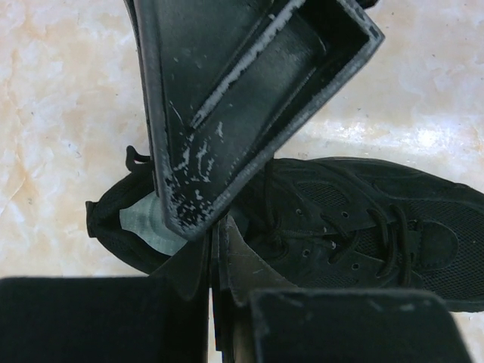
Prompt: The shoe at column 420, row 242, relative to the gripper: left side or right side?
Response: right

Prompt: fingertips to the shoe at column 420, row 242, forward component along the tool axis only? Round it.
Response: 0.01 m

